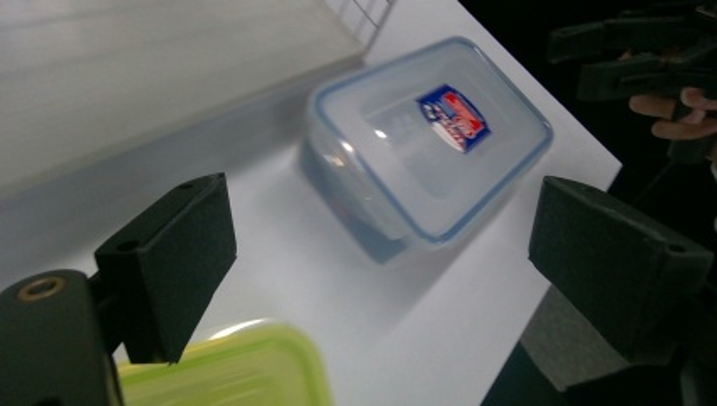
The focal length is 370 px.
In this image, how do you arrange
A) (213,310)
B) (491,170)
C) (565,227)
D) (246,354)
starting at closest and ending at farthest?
(565,227)
(246,354)
(213,310)
(491,170)

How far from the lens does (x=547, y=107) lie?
1.502 ft

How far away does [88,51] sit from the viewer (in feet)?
0.784

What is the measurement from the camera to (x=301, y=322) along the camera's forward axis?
0.227 m

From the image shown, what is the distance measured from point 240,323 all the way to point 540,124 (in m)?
0.275

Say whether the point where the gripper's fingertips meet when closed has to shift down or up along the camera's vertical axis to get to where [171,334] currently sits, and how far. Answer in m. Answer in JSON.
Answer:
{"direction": "down", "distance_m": 0.030}

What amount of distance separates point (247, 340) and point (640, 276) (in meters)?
0.150

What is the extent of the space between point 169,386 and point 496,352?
0.719ft

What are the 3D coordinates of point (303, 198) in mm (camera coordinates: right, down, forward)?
(-40, -3, 268)

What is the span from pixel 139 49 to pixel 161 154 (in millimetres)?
80

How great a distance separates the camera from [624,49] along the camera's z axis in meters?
0.288

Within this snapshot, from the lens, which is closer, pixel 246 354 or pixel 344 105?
pixel 246 354

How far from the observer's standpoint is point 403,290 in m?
0.265

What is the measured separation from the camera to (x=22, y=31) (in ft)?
0.745

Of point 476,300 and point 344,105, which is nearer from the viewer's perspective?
point 344,105

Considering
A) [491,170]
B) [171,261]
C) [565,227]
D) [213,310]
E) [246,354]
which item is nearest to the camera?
[171,261]

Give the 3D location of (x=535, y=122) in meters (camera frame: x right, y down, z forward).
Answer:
(0.146, -0.067, 0.303)

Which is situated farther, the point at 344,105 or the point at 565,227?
the point at 344,105

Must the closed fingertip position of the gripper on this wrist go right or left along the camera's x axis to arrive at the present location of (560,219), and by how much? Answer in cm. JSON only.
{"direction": "right", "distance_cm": 4.7}

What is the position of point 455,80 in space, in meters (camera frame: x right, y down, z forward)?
(0.075, -0.095, 0.284)

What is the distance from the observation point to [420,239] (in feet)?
0.684

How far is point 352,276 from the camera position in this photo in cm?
25.5

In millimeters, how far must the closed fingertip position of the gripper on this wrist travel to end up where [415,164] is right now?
125

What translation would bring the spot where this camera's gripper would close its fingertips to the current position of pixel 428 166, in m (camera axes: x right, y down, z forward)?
(0.039, -0.018, 0.123)

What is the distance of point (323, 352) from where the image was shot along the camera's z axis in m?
0.223

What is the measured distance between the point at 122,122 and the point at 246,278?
0.408 feet
